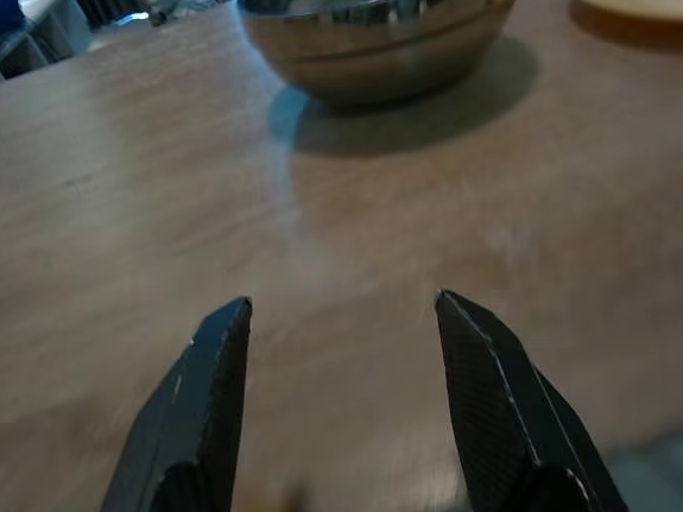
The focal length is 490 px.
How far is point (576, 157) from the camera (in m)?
0.212
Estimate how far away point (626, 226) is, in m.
0.176
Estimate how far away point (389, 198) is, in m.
0.227
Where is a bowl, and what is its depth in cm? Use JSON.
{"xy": [352, 35], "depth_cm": 23.1}
